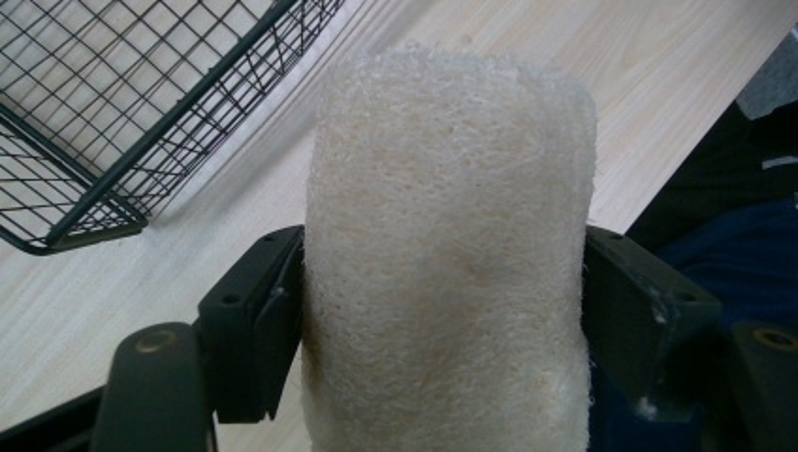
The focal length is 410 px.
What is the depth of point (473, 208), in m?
0.070
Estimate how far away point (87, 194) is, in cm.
11.6
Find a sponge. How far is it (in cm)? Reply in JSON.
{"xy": [450, 262], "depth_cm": 7.1}
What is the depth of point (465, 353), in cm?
7.3
